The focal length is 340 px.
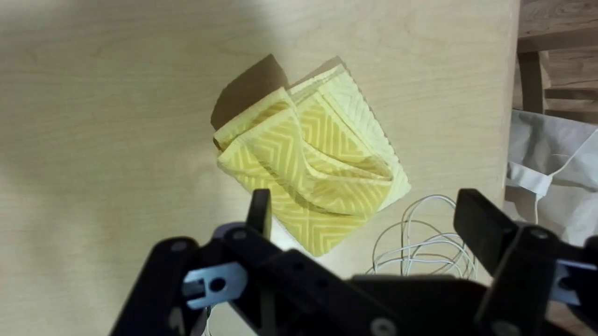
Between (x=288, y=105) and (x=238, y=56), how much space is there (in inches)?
3.93

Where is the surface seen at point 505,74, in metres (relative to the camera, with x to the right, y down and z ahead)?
(0.291, -0.134, 0.488)

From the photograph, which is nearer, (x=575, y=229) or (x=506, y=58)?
(x=506, y=58)

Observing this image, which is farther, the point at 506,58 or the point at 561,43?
the point at 561,43

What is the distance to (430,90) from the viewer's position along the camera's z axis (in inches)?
18.77

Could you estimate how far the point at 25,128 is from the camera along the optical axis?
40.8cm

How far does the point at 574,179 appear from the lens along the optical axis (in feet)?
2.15

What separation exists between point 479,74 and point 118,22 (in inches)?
18.52

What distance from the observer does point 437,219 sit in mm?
530

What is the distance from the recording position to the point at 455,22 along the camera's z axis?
1.505 feet

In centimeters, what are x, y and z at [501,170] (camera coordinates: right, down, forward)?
(30.8, 0.2, 52.7)

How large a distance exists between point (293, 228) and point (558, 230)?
0.56 metres

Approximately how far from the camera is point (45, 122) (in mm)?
410

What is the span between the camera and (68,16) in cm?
38.6

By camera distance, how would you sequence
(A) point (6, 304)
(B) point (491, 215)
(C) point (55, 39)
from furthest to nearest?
1. (A) point (6, 304)
2. (C) point (55, 39)
3. (B) point (491, 215)

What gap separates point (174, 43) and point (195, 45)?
2.3 cm

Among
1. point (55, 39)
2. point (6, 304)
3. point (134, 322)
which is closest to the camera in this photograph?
point (134, 322)

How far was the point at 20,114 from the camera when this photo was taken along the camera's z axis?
40.3 centimetres

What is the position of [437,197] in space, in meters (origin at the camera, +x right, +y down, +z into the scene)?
(0.207, 0.043, 0.520)

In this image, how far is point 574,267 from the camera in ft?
0.34

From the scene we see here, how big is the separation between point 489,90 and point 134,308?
1.749 ft

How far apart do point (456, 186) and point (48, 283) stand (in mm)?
591

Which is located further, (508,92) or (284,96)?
(508,92)
